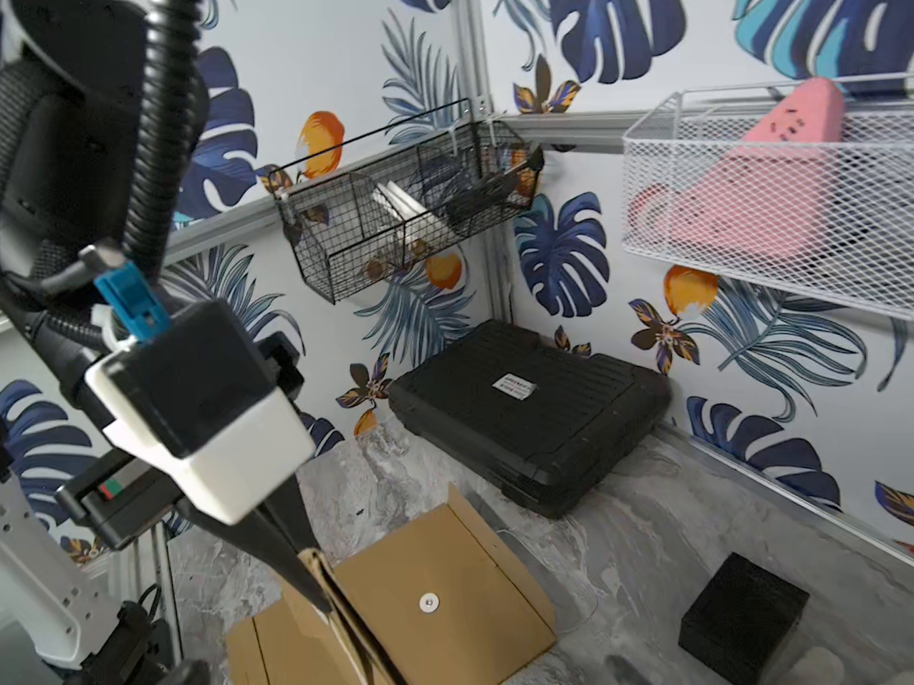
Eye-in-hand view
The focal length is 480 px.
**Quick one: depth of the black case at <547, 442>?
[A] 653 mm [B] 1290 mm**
[A] 653 mm

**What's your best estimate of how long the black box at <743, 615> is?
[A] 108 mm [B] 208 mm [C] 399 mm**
[A] 108 mm

